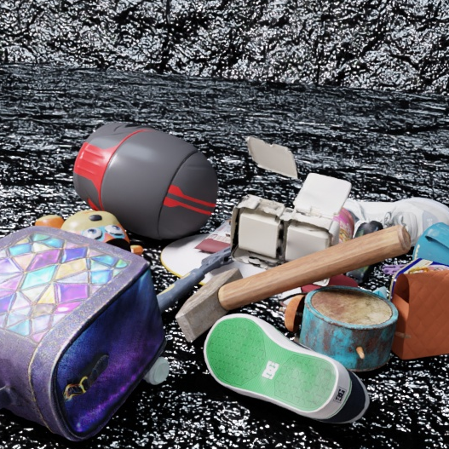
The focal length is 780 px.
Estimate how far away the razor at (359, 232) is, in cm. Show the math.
Opposite edges: (376, 220), (359, 284)
Actual size across the line of sight ≈ 10.4 cm
Apparent size = √((376 − 359)² + (284 − 220)²) = 66 px
Depth = focal length × actual size ÷ apparent size = 780 × 10.4 ÷ 66 = 122.9 cm
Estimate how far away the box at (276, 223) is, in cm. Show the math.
Opposite edges: (261, 139), (261, 266)
Actual size across the line of sight ≈ 16.8 cm
Apparent size = 266 − 139 = 127 px
Depth = focal length × actual size ÷ apparent size = 780 × 16.8 ÷ 127 = 103.2 cm
